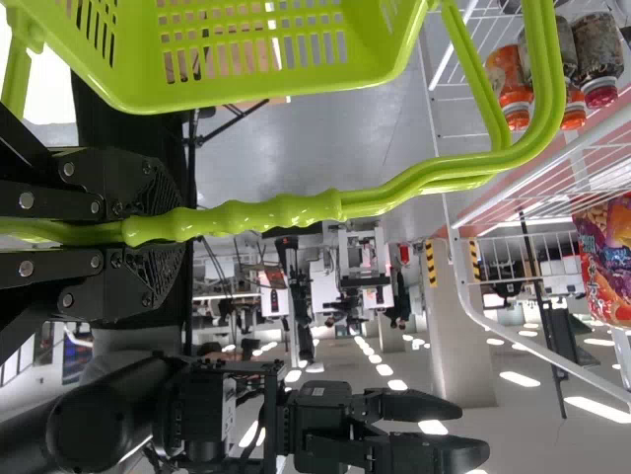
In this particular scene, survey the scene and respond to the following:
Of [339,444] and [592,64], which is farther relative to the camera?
[592,64]

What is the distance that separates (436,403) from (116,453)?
0.285 meters

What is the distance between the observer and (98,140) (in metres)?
1.247

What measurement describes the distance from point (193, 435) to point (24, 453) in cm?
13.3

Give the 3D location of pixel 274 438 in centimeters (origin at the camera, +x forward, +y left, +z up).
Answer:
(33.7, 3.5, -18.0)

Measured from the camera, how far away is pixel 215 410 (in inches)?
13.72

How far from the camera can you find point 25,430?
322mm

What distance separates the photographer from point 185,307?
1.255m

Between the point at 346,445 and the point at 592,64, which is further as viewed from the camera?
the point at 592,64

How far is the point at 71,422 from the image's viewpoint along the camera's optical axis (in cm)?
31.2

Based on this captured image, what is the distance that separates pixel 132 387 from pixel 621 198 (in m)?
0.660

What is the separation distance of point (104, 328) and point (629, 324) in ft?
4.203

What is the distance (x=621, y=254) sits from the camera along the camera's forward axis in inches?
21.73

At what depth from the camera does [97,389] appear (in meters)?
0.322

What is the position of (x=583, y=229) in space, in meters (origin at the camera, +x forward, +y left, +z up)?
(0.622, -0.435, 0.006)

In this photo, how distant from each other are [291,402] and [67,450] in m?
0.183

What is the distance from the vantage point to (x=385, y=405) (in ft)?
1.204

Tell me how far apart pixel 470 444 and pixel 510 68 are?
0.553 m

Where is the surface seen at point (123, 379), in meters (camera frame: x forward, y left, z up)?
(0.346, 0.172, -0.132)

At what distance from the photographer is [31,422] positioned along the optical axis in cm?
32.7

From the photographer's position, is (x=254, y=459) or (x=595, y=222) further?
(x=595, y=222)
